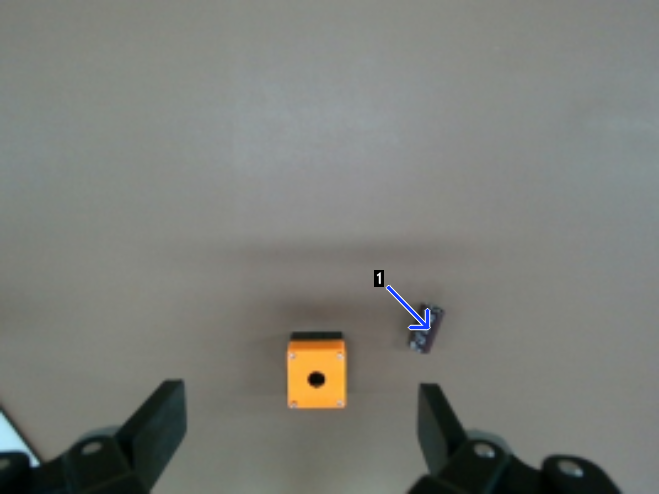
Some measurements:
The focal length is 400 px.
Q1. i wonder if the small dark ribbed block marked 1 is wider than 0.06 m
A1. Nope.

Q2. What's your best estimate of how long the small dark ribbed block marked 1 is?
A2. About 0.064 m.

